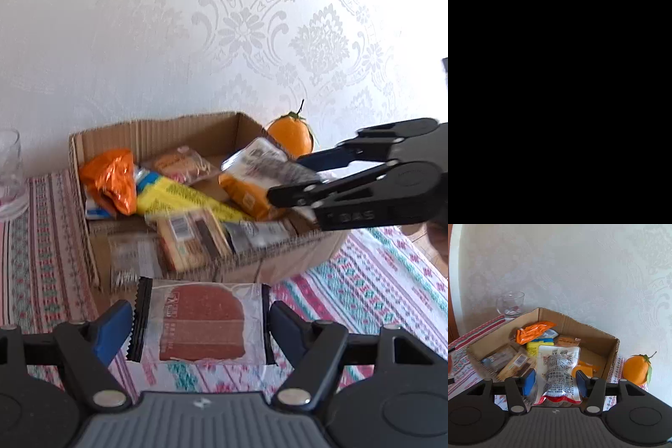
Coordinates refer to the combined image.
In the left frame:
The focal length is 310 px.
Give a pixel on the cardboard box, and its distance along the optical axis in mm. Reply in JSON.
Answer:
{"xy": [163, 131], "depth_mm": 403}

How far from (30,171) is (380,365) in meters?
0.46

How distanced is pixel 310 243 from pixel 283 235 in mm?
48

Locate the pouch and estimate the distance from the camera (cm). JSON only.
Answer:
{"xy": [260, 162], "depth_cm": 25.7}

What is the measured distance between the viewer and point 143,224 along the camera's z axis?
319mm

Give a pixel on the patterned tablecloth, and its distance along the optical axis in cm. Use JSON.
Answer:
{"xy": [8, 252], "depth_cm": 28.9}

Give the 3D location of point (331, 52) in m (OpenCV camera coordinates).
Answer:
(0.207, -0.322, 0.500)

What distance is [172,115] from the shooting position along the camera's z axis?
440 mm

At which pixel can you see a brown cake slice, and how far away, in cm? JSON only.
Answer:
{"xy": [201, 322], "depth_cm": 14.1}

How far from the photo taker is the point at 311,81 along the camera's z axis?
52.5 centimetres

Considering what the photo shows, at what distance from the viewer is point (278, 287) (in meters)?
0.31

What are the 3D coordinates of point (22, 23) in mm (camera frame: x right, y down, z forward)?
(-229, -239, 251)

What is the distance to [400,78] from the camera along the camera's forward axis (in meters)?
0.64

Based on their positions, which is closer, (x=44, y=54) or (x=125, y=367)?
(x=125, y=367)

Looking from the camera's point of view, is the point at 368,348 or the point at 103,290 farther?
the point at 103,290

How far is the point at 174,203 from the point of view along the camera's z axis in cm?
33.0

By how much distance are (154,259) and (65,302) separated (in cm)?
9.6

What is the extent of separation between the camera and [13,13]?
23.6 centimetres

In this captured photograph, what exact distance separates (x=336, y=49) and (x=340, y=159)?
1.284 feet

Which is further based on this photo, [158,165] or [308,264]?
[158,165]

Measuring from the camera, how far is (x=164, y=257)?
11.12 inches
